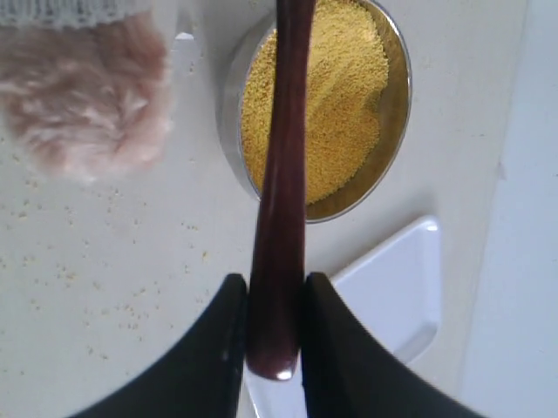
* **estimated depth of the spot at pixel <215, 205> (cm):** 30.8
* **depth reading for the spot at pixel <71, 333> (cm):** 27.3
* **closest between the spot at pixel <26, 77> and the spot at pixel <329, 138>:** spot at pixel <26, 77>
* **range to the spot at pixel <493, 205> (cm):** 54.5
